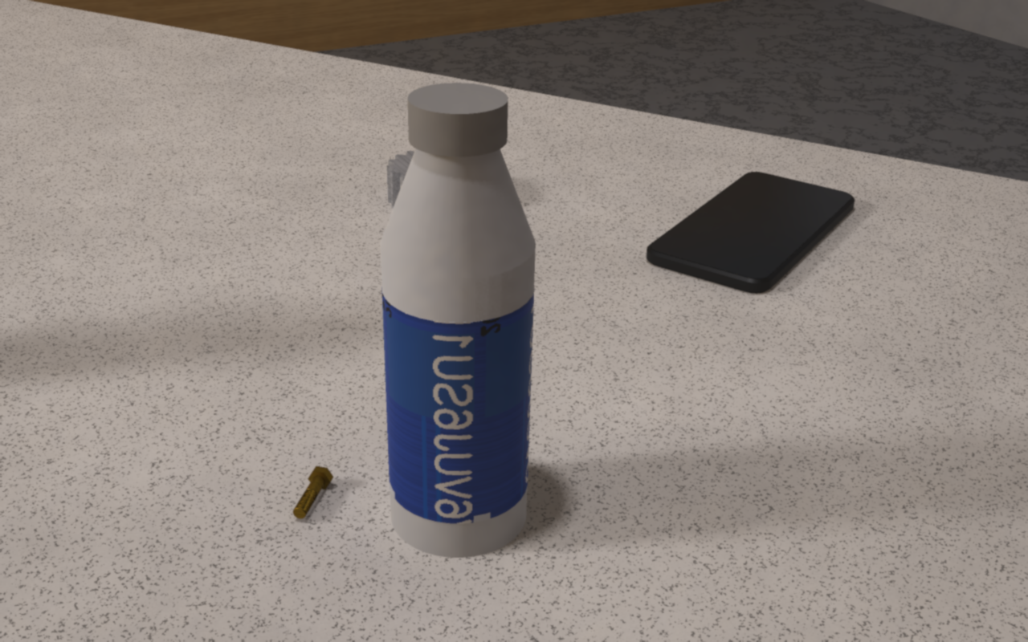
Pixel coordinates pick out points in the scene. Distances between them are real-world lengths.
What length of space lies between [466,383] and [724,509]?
0.399ft

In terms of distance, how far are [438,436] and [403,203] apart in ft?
0.254

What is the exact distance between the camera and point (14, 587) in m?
0.374

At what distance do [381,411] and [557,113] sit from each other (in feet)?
1.308

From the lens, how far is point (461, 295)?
0.342m

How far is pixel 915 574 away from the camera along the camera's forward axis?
389 millimetres

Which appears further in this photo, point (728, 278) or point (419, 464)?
point (728, 278)

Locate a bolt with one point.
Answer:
[312, 490]

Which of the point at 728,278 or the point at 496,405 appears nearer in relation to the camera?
the point at 496,405

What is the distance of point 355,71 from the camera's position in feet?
2.929

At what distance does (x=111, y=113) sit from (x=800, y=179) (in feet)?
1.546

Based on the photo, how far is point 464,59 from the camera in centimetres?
350.5

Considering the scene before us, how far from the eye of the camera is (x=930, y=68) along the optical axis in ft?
11.591

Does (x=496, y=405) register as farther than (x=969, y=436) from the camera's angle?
No

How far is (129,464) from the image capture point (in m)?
0.435

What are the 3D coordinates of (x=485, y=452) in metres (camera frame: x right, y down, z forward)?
(-0.009, 0.043, 0.372)

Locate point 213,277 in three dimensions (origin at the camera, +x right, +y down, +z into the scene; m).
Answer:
(-0.152, -0.022, 0.574)

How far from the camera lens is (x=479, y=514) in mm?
384
